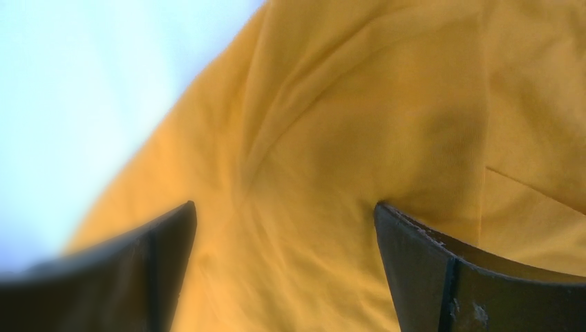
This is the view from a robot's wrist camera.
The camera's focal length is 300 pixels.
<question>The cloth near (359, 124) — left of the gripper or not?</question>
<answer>No</answer>
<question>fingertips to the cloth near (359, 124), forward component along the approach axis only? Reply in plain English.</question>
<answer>Looks like 2.4 centimetres.</answer>
